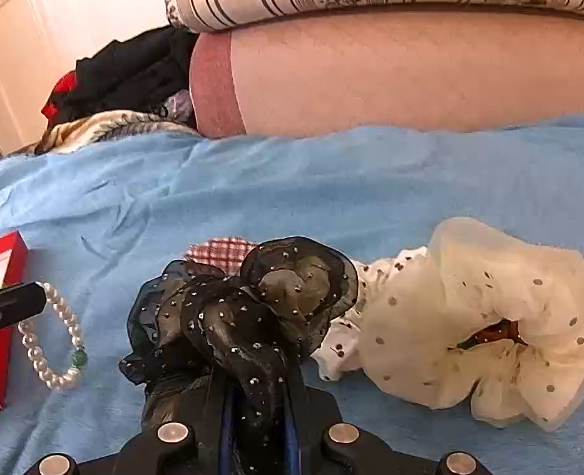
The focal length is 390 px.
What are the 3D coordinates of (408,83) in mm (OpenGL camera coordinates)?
(172, 223, -509)

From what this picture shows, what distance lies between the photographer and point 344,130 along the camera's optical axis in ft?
1.828

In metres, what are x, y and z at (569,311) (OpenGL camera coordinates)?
(0.116, -0.028, -0.126)

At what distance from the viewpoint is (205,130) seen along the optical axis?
0.629m

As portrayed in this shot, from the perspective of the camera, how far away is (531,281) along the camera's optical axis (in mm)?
133

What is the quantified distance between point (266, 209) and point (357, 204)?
0.089 m

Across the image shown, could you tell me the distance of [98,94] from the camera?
712mm

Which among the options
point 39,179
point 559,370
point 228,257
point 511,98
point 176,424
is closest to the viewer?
point 176,424

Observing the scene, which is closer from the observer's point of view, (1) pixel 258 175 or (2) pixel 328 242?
(2) pixel 328 242

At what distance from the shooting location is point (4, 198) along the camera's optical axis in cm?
56.0

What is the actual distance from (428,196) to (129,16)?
864 mm

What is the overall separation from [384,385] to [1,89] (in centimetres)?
142.2

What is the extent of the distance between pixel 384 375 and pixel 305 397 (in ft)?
0.371

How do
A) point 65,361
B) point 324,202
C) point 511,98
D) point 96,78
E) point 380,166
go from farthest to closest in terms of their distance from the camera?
point 96,78 → point 511,98 → point 380,166 → point 324,202 → point 65,361

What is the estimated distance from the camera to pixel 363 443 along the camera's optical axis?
0.242ft

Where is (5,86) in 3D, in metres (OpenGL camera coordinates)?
(-0.945, 0.533, -0.960)

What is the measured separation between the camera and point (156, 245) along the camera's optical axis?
36.8 centimetres

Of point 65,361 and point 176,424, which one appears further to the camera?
point 65,361

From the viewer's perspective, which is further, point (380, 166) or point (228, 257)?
point (380, 166)

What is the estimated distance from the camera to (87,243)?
39.4 centimetres

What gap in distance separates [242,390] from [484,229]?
11.7cm

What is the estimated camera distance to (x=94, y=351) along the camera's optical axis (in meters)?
0.261

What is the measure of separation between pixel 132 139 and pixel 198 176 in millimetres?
224
